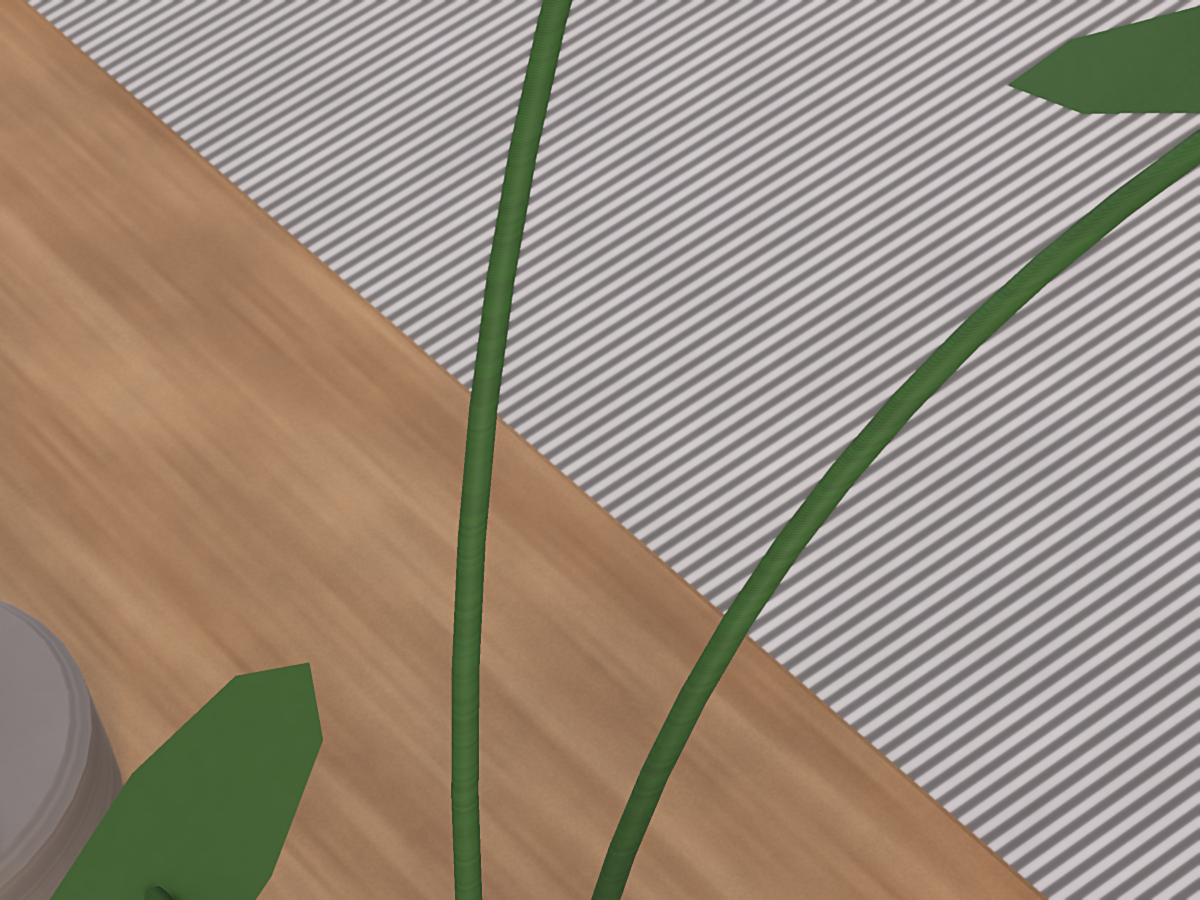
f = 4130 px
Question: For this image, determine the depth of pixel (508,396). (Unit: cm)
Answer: 223.4 centimeters.

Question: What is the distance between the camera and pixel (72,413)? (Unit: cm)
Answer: 106.2 centimeters.

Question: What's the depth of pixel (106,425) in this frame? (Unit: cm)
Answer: 105.6 centimeters.

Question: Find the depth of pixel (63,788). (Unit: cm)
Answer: 92.1 centimeters.

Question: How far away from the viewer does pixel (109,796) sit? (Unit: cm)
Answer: 94.3 centimeters.

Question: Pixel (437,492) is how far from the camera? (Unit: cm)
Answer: 101.4 centimeters.

